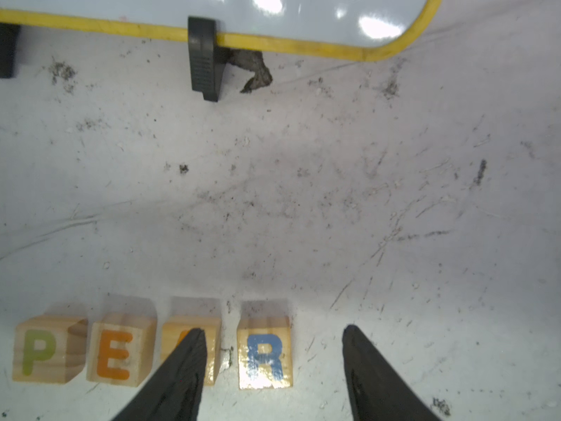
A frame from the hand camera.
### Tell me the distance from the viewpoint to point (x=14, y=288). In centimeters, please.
Approx. 14.1 centimeters.

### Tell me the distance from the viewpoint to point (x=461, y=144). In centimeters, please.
Approx. 15.0 centimeters.

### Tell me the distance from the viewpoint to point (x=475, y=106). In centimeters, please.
Approx. 15.0 centimeters.

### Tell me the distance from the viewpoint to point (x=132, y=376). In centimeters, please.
Approx. 12.8 centimeters.

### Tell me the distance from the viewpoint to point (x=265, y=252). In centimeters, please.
Approx. 14.5 centimeters.

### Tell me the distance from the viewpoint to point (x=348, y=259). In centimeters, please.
Approx. 14.6 centimeters.

